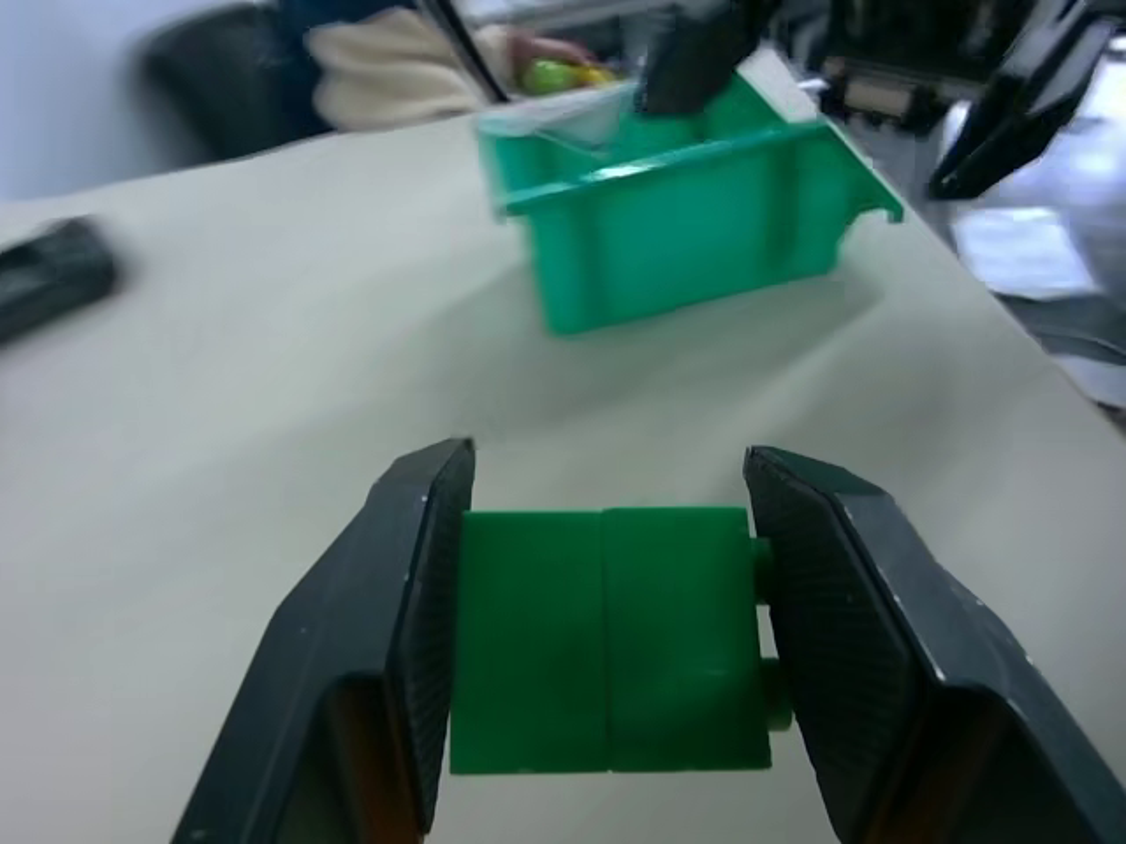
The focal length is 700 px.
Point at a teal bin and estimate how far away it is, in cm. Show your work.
Location: (616, 250)
Opposite edges: (527, 227), (853, 153)
Size in pixels = √((853 - 527)² + (227 - 153)²) = 334 px
Physical size ≈ 13.4 cm
Distance = focal length · physical size / size in pixels = 700 · 13.4 / 334 = 28.1 cm
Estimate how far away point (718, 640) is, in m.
0.085
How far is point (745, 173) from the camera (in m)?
0.277
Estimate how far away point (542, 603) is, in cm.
8.5
